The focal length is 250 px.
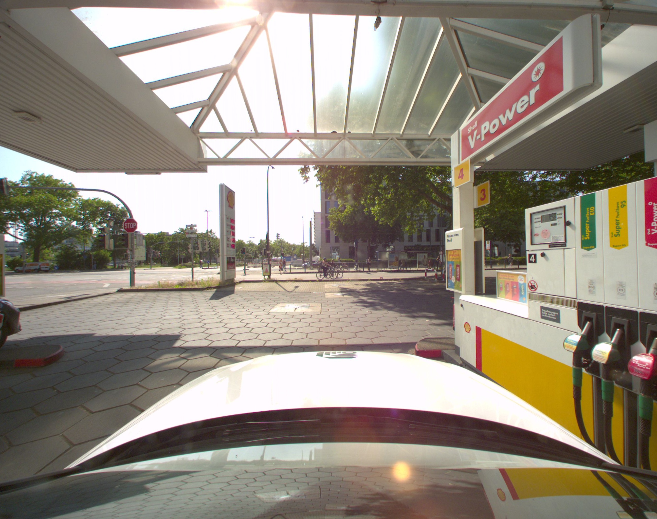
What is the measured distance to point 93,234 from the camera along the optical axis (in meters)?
55.4

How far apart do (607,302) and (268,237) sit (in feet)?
64.4

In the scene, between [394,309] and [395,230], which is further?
[395,230]

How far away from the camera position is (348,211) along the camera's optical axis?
49.5 meters

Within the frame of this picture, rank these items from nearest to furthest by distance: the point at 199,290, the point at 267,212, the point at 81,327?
1. the point at 81,327
2. the point at 199,290
3. the point at 267,212

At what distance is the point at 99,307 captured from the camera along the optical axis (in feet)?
27.7

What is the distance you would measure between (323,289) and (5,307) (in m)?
10.2

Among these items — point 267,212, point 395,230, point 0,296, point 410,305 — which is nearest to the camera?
point 0,296

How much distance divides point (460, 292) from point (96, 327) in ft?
25.0

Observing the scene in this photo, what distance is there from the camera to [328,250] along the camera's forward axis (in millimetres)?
66704

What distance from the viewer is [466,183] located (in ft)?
11.5

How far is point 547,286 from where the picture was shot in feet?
6.28

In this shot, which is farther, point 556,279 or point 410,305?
point 410,305

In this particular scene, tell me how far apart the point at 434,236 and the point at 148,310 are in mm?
68535

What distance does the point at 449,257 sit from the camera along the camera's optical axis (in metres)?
3.62

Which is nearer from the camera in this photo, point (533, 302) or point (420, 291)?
point (533, 302)

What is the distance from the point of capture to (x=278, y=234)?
4665 centimetres

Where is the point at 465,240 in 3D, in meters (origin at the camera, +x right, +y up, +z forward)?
(1.89, 0.24, 3.51)

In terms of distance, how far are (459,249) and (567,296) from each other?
1.77 meters

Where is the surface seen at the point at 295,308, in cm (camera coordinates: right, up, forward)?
(-118, -157, 772)

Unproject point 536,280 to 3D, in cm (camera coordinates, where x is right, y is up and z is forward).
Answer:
(167, -18, 201)

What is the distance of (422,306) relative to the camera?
26.1ft

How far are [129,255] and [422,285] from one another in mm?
70683
